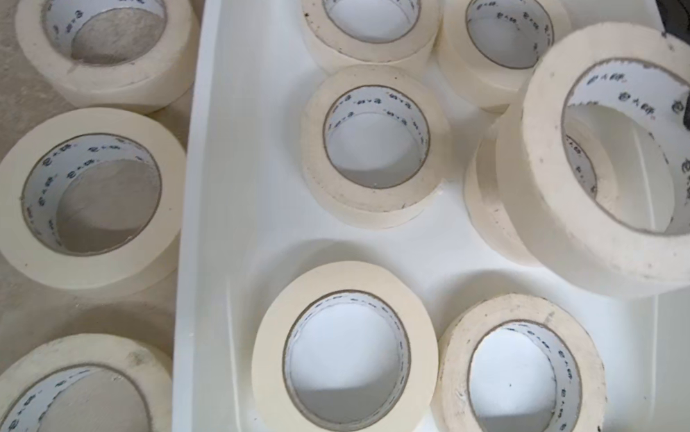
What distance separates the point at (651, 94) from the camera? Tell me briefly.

8.0 inches or so.

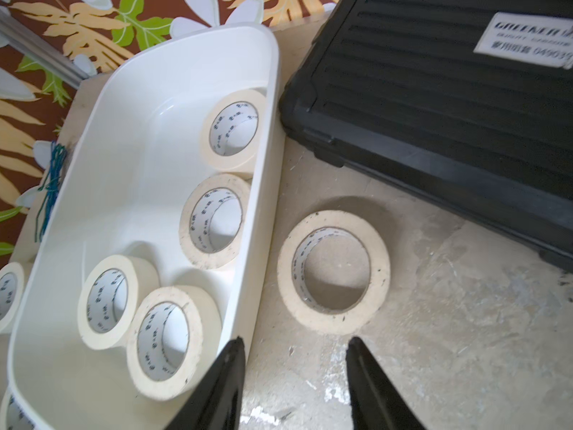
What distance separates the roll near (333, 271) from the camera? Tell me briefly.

10.9 inches or so.

